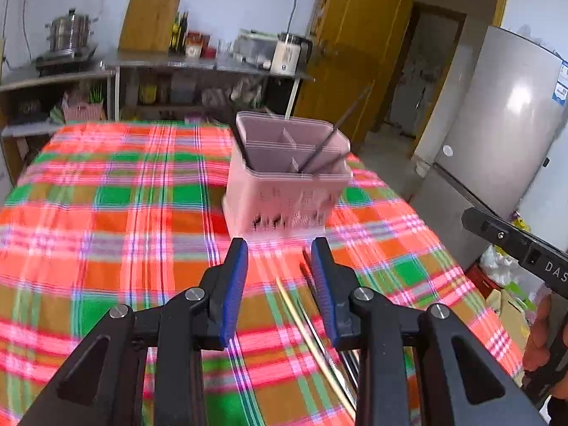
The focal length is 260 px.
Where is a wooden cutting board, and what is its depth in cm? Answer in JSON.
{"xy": [152, 18], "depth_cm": 117.8}
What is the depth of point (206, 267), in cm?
28.3
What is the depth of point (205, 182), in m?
0.40
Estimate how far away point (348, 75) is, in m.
1.74
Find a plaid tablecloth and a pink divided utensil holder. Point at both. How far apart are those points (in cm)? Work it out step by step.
Plaid tablecloth: pixel (108, 220), depth ~ 28.5 cm
Pink divided utensil holder: pixel (284, 187), depth ~ 29.9 cm
Offset in the image plane ~ 23.9 cm
Depth offset = 29.9 - 28.5 = 1.4 cm
Straight-line distance = sqrt(offset in the image plane**2 + depth offset**2) = sqrt(23.9**2 + 1.4**2) = 23.9 cm
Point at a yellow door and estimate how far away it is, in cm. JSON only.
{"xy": [363, 40], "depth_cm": 160.0}
